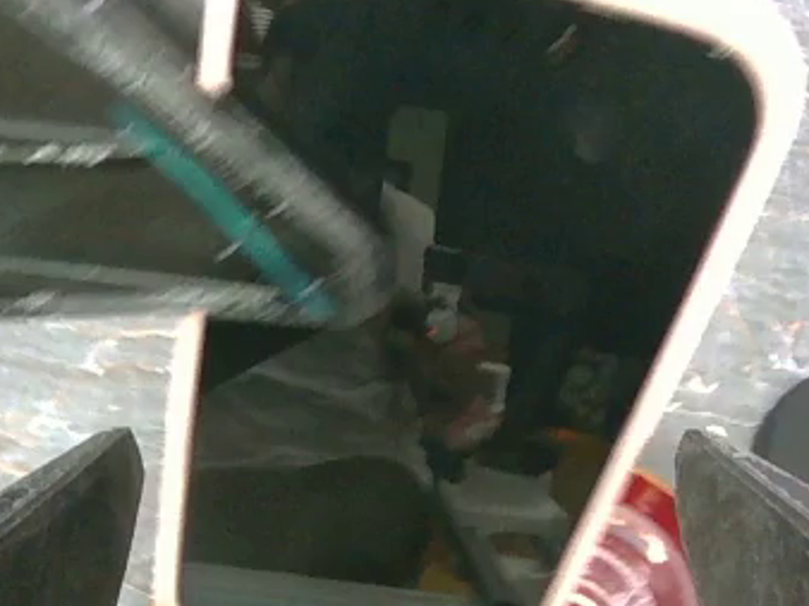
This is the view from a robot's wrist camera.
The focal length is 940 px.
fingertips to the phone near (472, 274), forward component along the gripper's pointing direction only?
1.4 cm
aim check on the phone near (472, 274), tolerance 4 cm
yes
